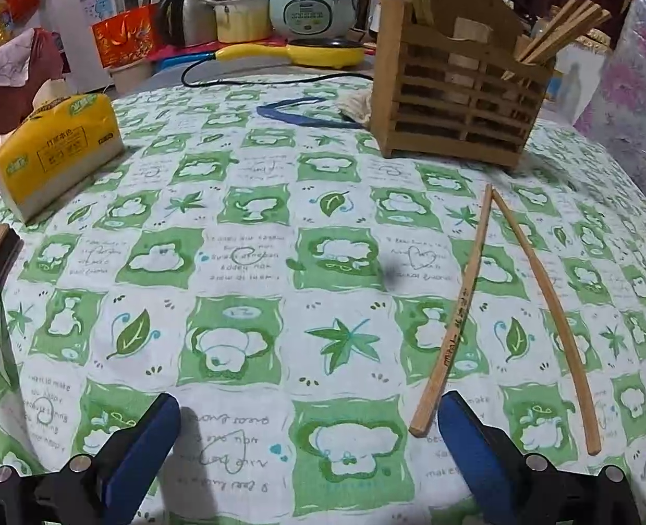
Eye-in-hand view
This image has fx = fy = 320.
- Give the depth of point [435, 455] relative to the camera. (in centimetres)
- 10.1 centimetres
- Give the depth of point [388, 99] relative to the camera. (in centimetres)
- 23.0 centimetres
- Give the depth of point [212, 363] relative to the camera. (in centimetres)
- 12.0 centimetres
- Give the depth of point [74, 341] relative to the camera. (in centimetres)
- 11.9 centimetres
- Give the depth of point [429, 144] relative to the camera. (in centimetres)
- 25.0 centimetres
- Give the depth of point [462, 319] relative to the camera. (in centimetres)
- 14.6 centimetres
